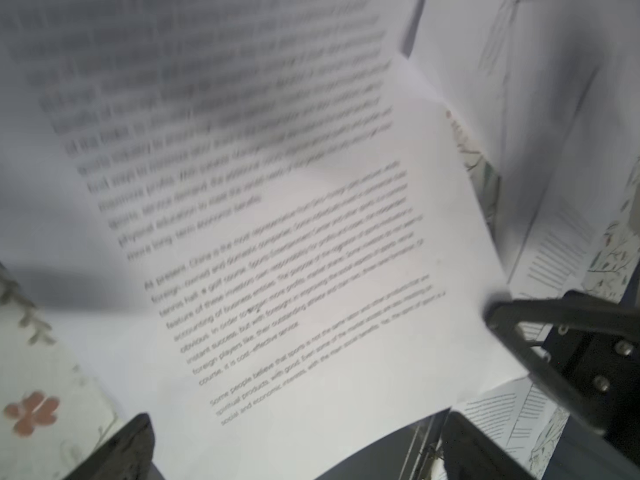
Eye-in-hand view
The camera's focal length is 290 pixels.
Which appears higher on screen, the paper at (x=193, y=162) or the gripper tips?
The paper at (x=193, y=162)
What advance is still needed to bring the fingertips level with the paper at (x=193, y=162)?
About 0.06 meters
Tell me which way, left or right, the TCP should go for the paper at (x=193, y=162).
Left
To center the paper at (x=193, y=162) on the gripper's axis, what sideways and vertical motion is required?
Left by 0.04 meters; up by 0.07 meters
